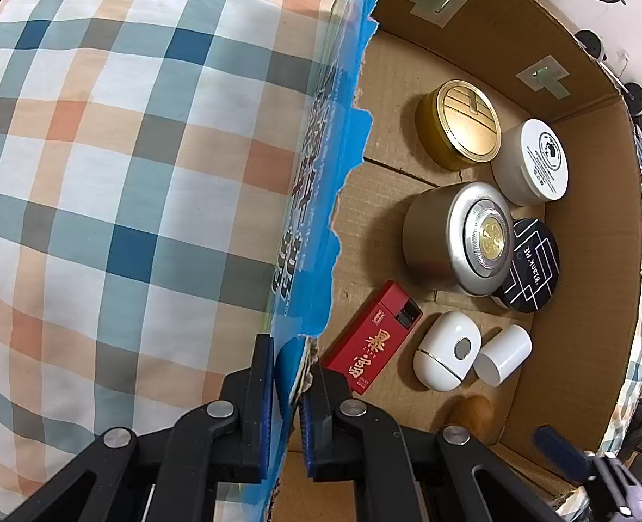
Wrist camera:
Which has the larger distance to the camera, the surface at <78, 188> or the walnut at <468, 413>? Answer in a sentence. My answer is the walnut at <468, 413>.
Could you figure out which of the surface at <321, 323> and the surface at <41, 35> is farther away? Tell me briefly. The surface at <41, 35>, I'd say.
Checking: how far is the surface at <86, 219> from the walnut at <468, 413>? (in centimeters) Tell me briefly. 30.0 cm or so.
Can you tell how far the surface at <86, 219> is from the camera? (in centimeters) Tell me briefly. Roughly 17.3 cm from the viewpoint.
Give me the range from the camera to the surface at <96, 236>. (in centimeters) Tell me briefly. Around 17.5 cm.
